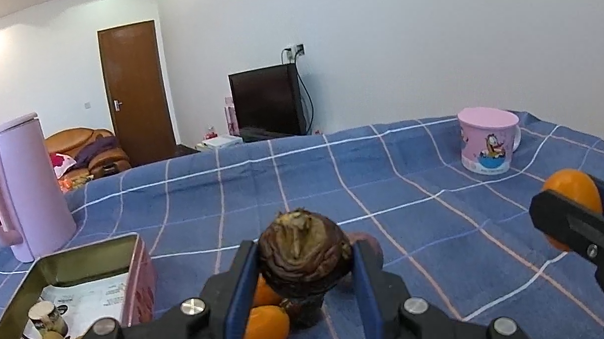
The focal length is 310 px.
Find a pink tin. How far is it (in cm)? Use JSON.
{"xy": [120, 254], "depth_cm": 27.8}
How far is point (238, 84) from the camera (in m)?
2.072
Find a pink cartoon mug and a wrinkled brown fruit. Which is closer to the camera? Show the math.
Pink cartoon mug: pixel (488, 131), depth ≈ 37.4 cm
Wrinkled brown fruit: pixel (306, 252), depth ≈ 10.8 cm
Depths: 10.8 < 37.4
Answer: wrinkled brown fruit
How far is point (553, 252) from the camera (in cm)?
20.3
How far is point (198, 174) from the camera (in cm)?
45.5
